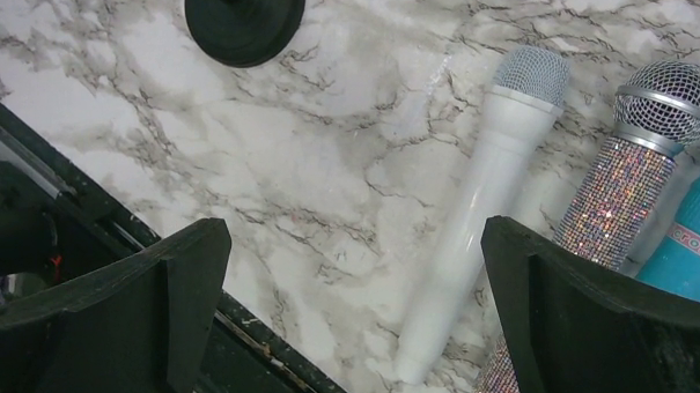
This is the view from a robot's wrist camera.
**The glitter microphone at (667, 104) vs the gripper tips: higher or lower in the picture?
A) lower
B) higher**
B

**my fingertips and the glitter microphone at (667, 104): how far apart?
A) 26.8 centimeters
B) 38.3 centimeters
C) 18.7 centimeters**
C

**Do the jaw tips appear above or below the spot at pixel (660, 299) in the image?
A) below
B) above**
B

